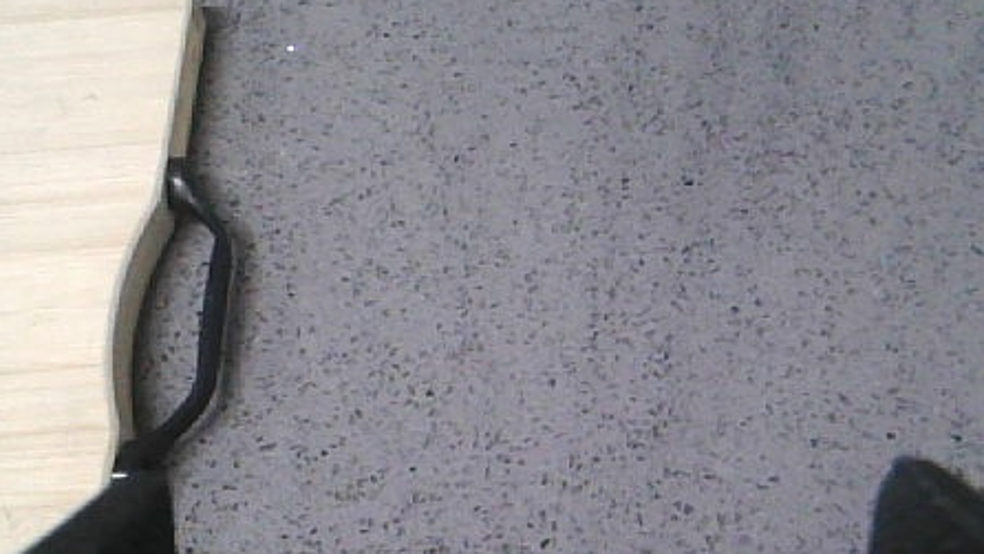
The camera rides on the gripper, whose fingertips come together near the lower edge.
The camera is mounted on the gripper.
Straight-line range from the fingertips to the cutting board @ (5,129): 30.0 centimeters.
